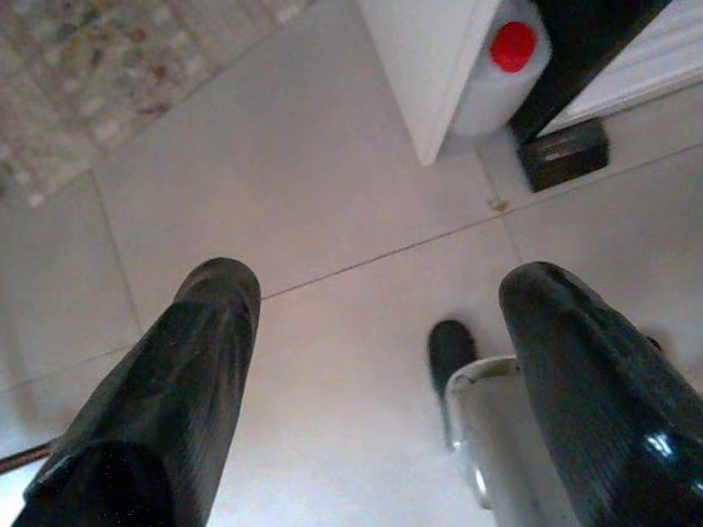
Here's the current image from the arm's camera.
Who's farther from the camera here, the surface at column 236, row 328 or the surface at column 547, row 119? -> the surface at column 547, row 119
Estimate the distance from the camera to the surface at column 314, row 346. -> approx. 0.652 m
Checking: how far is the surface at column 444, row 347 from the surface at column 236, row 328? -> approx. 0.568 m
